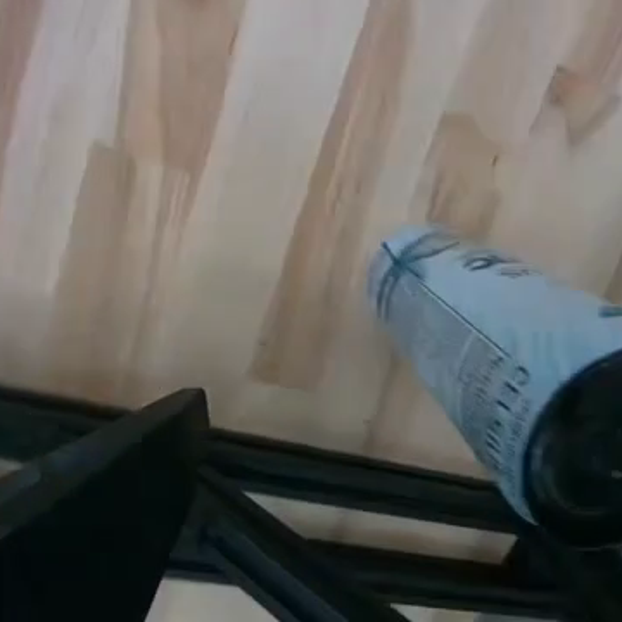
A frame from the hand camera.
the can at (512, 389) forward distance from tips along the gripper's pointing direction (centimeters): 2.4
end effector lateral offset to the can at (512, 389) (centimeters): right: 2.5
